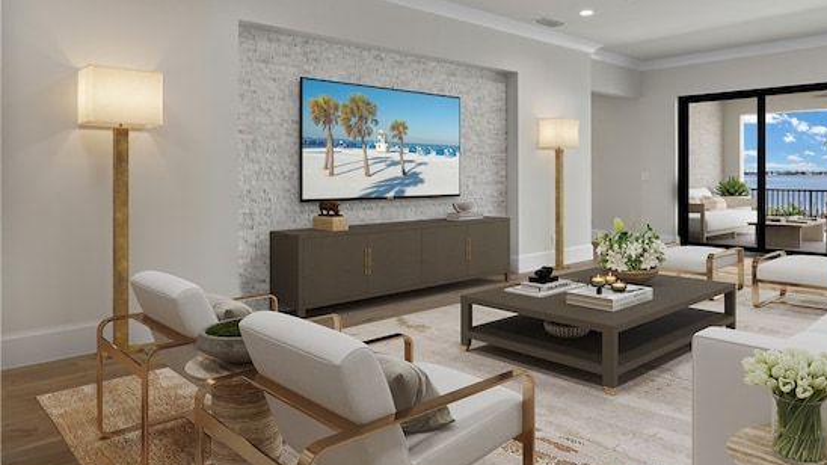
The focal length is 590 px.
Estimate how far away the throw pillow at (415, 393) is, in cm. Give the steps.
Endpoints: (382, 353), (411, 434)
Physical size ≈ 24.3 cm
Apparent size = √((411 − 382)² + (434 − 353)²) = 86 px
Depth = focal length × physical size / apparent size = 590 × 24.3 / 86 = 166.7 cm
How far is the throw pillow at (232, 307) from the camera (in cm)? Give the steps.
Endpoints: (209, 303), (252, 310)
Physical size ≈ 17.6 cm
Apparent size = √((252 − 209)² + (310 − 303)²) = 44 px
Depth = focal length × physical size / apparent size = 590 × 17.6 / 44 = 236.0 cm
